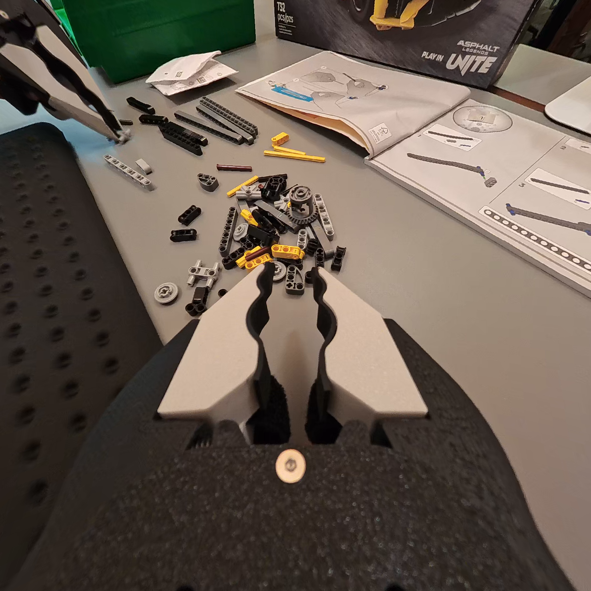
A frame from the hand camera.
depth at point (588, 546)	12 centimetres
farther from lens, point (161, 299) or point (312, 115)	point (312, 115)
range to point (199, 365)	8 centimetres
range delta point (146, 193) minus point (497, 363)	10 centimetres
depth at point (351, 497)	5 centimetres
estimated 3D distance, point (146, 193) to point (161, 299)	14 centimetres
Euclidean point (351, 497)–point (199, 365)	5 centimetres
